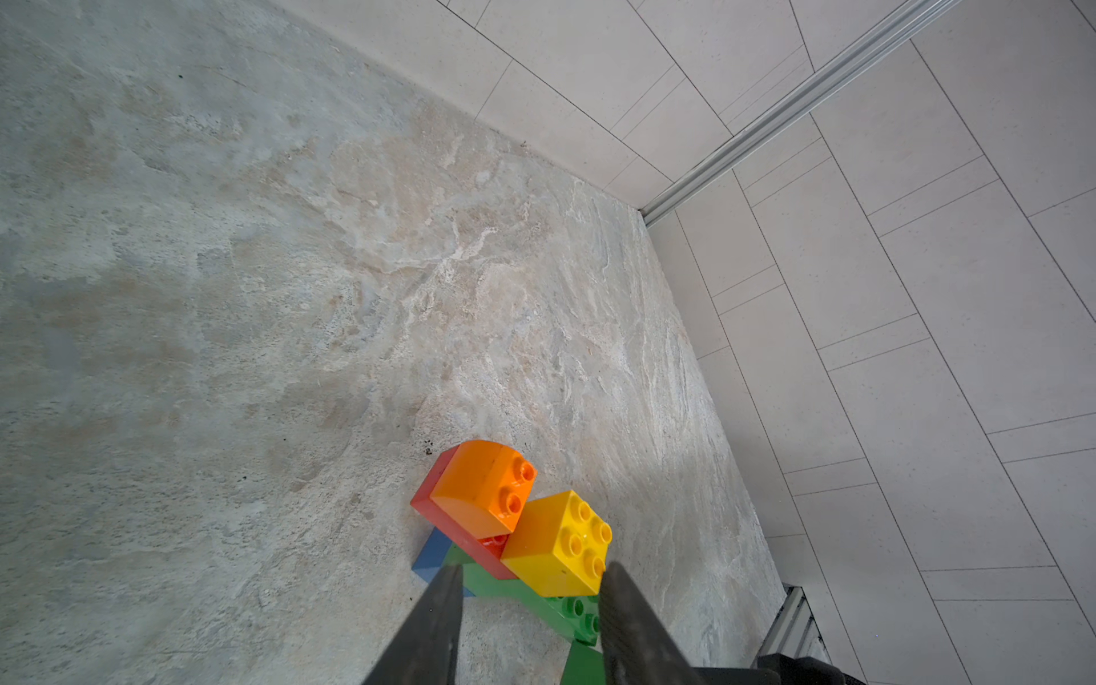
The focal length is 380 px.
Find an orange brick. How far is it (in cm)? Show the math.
Pixel: (485, 483)
Edge pixels: (448, 465), (521, 510)
Size in the image = √((521 - 448)² + (510 - 465)²) = 86 px
True size ≈ 3.9 cm
Depth = focal length × true size / size in the image = 380 × 3.9 / 86 = 17.2 cm
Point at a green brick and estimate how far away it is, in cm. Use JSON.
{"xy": [568, 615], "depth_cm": 20.4}
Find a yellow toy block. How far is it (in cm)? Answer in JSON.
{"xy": [557, 546], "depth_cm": 16.6}
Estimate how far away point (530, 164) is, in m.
0.544
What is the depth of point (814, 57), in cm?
58.4
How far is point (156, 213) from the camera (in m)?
0.222
